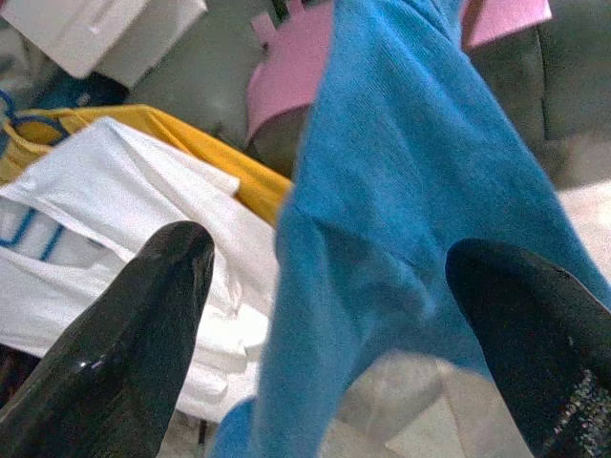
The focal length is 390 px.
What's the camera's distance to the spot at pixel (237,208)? ~76.2 centimetres.
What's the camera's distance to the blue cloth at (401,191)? ~10.7 centimetres.
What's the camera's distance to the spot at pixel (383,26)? ~10.5 centimetres.
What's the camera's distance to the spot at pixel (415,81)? ~10.7 centimetres.
